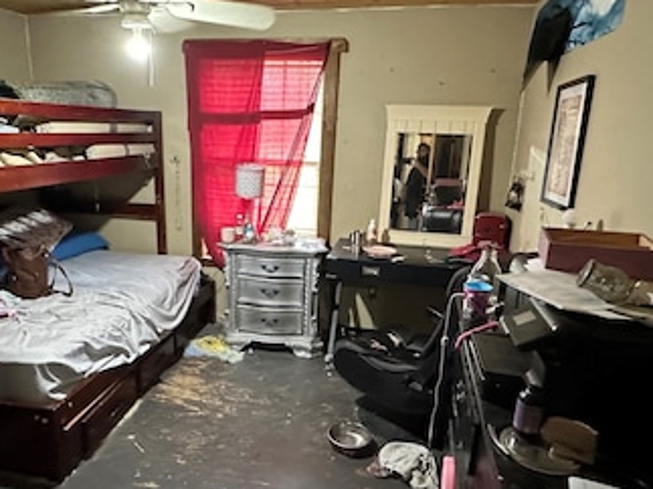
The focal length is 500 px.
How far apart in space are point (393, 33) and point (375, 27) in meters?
0.13

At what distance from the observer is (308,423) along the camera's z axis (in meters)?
2.71

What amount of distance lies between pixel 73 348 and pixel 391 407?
1629 mm

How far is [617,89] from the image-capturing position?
6.55 ft

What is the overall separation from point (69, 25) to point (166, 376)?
9.38 ft

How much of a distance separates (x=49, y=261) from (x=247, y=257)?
129 cm

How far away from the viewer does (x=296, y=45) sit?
362 cm

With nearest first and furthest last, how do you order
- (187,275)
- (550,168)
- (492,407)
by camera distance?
(492,407), (550,168), (187,275)

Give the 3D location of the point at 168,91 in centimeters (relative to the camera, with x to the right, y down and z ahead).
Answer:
(-126, -118, 383)

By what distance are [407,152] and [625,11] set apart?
69.3 inches

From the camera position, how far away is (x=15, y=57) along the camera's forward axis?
373cm

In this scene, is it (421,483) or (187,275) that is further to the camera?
(187,275)

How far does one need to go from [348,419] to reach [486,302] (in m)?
1.11

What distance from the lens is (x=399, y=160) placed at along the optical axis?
369cm

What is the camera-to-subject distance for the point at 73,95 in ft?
11.4

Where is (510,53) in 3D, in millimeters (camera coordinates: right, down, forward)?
(1191, -1257, 3537)

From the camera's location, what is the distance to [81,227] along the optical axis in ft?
13.3

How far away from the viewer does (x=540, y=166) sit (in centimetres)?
289

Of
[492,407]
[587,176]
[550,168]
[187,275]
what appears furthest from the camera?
[187,275]

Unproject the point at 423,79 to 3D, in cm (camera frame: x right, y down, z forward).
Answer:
(64, -113, 363)

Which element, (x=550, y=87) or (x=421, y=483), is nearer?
(x=421, y=483)

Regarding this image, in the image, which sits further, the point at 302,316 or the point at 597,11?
the point at 302,316

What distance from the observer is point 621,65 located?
6.53 ft
